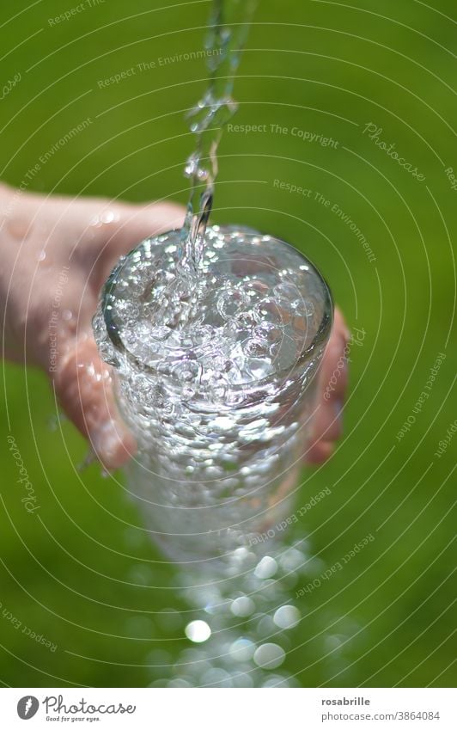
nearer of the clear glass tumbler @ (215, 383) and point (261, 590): the clear glass tumbler @ (215, 383)
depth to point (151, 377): 423 mm
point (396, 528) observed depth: 608 mm
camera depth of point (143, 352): 424 mm
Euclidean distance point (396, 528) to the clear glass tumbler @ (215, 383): 211 mm
